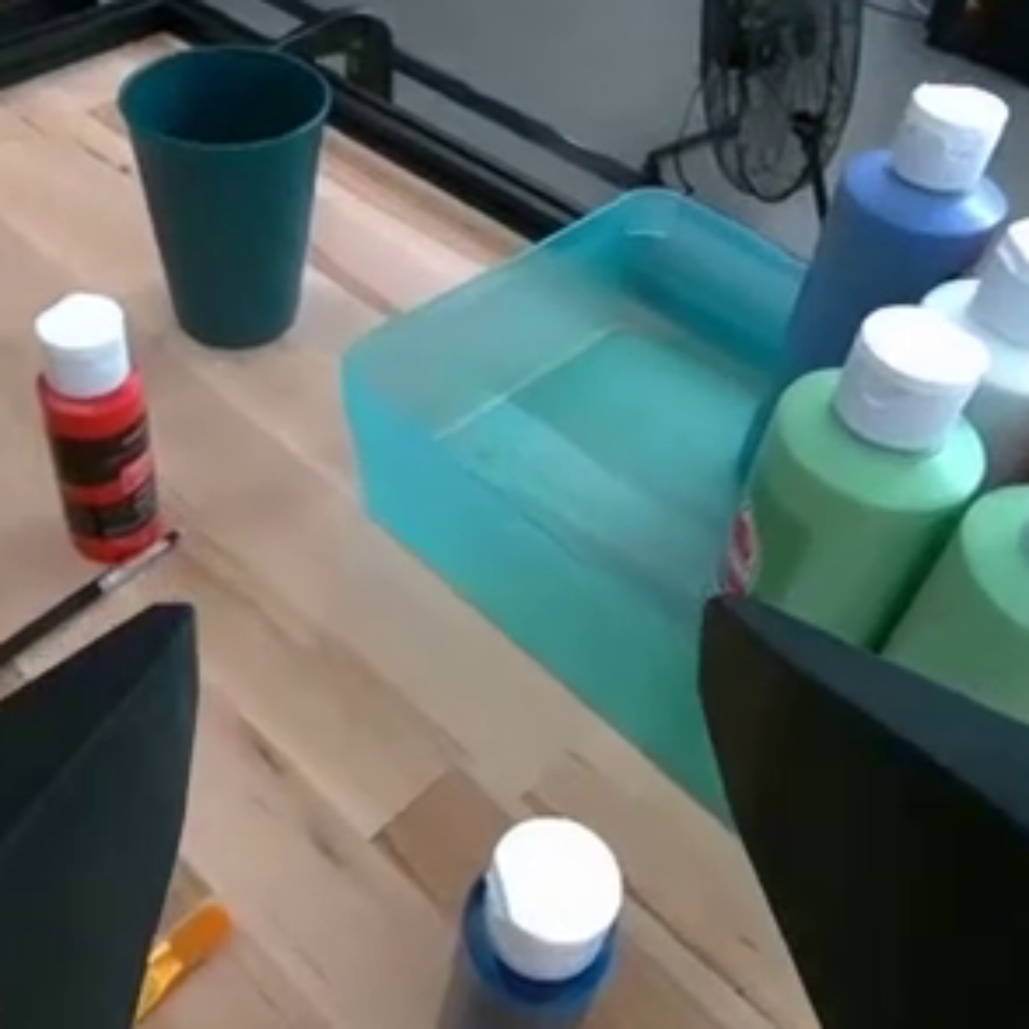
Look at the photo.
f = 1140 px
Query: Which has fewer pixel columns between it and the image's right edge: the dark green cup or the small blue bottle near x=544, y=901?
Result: the small blue bottle
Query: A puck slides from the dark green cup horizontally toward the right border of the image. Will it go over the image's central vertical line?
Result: yes
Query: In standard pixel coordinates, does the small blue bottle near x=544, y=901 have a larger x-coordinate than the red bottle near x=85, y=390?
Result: yes
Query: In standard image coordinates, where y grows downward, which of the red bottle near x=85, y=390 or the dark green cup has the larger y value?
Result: the red bottle
